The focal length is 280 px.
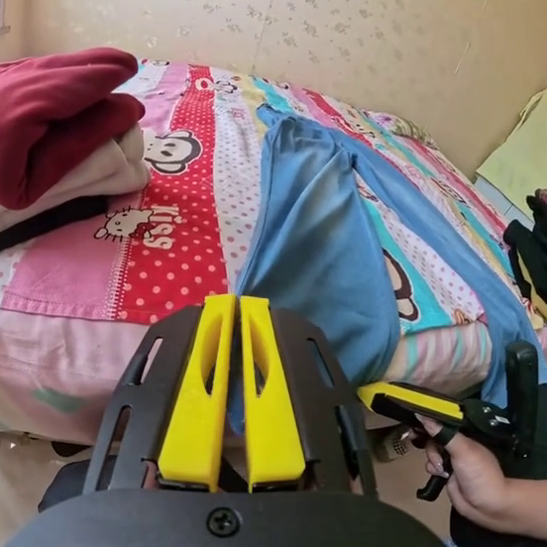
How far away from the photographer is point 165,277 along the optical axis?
33.5 centimetres

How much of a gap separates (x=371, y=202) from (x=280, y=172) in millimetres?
258

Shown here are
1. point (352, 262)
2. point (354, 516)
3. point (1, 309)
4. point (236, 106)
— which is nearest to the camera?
point (354, 516)

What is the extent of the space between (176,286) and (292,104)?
1.47 meters

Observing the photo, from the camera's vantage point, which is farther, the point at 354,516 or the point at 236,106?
the point at 236,106

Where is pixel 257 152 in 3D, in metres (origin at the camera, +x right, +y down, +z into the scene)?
(-0.038, -0.333, 0.731)

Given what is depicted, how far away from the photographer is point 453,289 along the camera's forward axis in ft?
1.89

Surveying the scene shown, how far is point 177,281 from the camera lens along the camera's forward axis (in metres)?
0.34

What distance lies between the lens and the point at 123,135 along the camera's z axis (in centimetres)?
36.6

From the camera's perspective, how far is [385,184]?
2.871 ft

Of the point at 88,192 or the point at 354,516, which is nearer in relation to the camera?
the point at 354,516

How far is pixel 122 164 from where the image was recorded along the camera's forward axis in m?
0.37

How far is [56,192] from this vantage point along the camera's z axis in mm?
307

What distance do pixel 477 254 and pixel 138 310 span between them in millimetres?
994

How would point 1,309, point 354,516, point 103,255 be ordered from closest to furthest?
point 354,516 → point 1,309 → point 103,255

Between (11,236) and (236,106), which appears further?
(236,106)

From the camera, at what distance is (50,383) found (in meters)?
0.24

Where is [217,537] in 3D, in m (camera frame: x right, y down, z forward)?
(-0.009, 0.051, 0.038)

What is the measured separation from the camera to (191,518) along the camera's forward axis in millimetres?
41

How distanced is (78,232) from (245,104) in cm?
96.0

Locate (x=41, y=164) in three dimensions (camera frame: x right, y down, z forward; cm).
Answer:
(-26.5, -13.8, 24.2)

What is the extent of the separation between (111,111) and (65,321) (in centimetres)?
30.1

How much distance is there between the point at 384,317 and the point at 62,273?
1.536 feet
